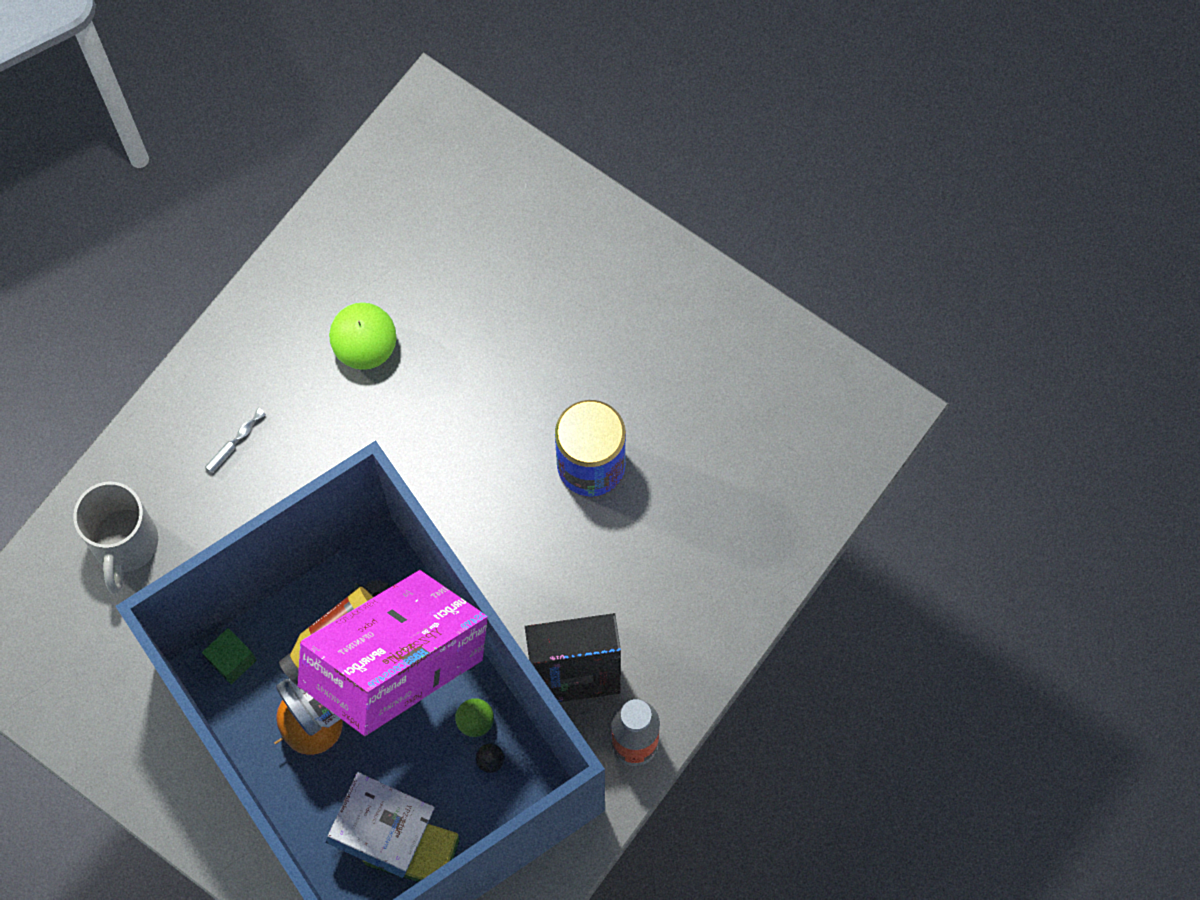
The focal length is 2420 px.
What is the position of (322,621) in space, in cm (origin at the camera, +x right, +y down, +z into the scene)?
(-27.2, 16.8, 237.4)

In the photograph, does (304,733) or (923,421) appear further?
(923,421)

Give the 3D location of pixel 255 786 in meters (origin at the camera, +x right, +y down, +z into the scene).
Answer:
(-0.357, 0.348, 2.503)

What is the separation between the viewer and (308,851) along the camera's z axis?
2.481 m

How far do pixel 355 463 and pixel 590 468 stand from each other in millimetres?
262

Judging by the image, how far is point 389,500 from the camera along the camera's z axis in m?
2.508

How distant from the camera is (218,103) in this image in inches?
144.95

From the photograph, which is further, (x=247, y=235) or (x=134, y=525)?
(x=247, y=235)

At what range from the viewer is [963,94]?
3.681 meters

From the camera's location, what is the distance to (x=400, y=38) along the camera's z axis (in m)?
3.716

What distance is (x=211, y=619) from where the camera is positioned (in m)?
2.514

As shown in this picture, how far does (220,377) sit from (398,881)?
23.21 inches

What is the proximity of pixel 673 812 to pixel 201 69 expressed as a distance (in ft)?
4.416

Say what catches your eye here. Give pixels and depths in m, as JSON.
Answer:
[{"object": "mug", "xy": [115, 530], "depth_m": 2.591}, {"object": "cube", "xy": [229, 656], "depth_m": 2.510}]

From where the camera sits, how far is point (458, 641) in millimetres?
2310

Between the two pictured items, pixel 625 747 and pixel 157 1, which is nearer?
pixel 625 747

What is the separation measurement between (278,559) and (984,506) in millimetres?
1323

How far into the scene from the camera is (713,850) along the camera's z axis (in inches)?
130.46
